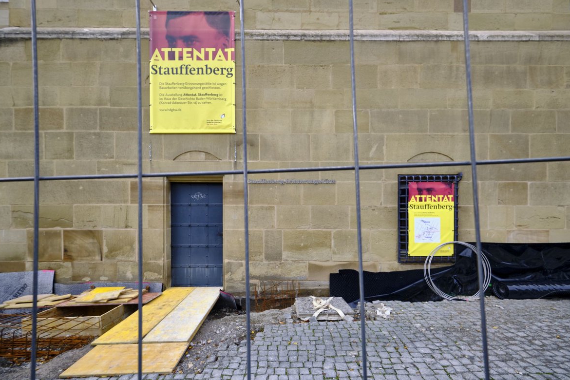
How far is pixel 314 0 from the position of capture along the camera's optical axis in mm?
5682

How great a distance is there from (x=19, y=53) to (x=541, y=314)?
1011cm

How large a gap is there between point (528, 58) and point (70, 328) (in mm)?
8986

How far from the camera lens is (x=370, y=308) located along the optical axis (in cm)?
509

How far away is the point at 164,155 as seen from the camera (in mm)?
5690

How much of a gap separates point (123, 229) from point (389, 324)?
4931 millimetres

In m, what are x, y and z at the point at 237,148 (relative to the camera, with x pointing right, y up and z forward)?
(-0.90, 0.78, 5.72)

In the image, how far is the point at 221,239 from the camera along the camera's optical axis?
6034 millimetres

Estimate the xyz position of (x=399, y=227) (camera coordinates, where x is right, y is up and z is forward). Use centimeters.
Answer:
(217, -72, 571)

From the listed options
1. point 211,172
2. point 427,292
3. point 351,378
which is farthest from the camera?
point 427,292

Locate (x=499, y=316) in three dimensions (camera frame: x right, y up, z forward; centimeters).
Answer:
(335, -197, 468)

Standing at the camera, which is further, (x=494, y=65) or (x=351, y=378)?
(x=494, y=65)

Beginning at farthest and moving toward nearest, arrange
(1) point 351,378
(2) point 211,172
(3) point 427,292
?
(3) point 427,292 > (1) point 351,378 > (2) point 211,172

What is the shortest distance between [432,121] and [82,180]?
6874mm

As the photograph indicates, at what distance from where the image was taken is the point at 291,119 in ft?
18.9

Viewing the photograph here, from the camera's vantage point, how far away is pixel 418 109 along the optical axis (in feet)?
18.8

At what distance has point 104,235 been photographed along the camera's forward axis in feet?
18.7

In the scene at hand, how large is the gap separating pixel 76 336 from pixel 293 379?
3.17 meters

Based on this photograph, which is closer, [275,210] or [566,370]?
[566,370]

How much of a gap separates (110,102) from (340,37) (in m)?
4.50

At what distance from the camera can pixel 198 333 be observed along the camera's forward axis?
14.3ft

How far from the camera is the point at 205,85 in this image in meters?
5.63

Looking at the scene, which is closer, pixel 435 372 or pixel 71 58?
pixel 435 372
